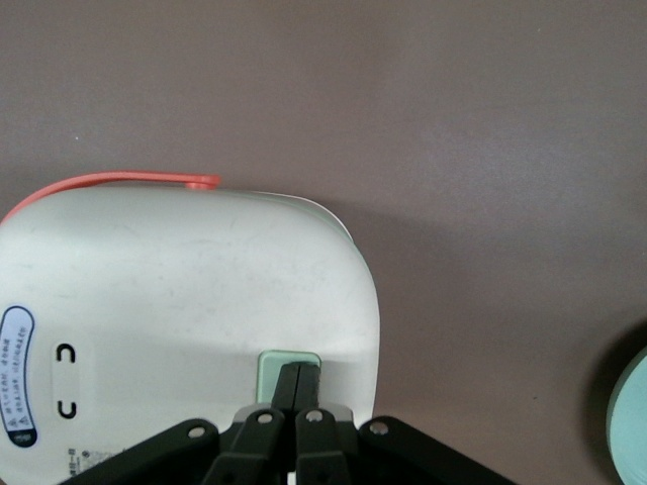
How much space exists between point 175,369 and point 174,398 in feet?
0.04

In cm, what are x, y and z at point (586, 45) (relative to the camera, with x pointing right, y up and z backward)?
(20.7, 15.8, -30.8)

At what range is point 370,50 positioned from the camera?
31.2 cm

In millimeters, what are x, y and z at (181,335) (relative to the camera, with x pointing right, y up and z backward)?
(-59, -37, -156)

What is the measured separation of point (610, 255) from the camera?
1.086ft

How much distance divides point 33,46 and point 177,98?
0.12 meters

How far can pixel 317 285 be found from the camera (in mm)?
157

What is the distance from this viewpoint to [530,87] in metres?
0.31

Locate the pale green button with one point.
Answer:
(268,374)

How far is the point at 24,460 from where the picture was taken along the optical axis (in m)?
0.17

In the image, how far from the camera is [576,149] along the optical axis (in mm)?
319

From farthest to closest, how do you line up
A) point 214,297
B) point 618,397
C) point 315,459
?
point 618,397 > point 214,297 > point 315,459

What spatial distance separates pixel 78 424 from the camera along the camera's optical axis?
163 millimetres

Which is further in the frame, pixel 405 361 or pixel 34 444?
pixel 405 361

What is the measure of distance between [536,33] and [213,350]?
1.098ft

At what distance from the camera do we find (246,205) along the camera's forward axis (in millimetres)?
165

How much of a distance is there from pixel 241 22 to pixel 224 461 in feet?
1.06
